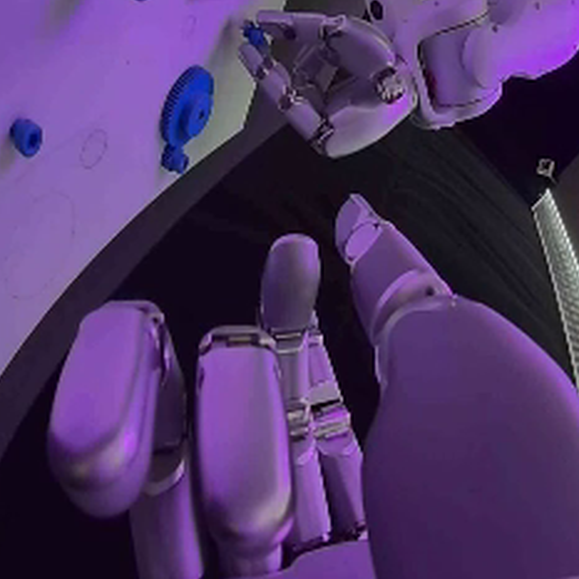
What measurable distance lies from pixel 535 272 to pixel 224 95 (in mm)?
2359

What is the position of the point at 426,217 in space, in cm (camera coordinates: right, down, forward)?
(63.3, -28.8, 148.2)

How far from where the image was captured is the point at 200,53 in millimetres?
273

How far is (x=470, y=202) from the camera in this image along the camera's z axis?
1850 millimetres

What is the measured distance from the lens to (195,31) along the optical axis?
9.74 inches

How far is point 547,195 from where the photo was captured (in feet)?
8.222

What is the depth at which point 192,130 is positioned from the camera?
29.7 cm

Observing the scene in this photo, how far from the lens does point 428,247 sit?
53.72 inches

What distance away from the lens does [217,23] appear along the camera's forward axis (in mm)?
266

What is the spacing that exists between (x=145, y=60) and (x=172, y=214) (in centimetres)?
20.7

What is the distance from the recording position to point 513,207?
2.290 m

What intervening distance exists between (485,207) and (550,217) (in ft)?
3.559

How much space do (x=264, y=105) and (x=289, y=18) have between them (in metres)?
0.260

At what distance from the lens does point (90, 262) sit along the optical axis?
281mm

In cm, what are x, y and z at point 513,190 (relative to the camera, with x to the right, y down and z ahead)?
(197.1, -79.7, 252.9)

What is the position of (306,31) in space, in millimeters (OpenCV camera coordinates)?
(5, -173, 256)
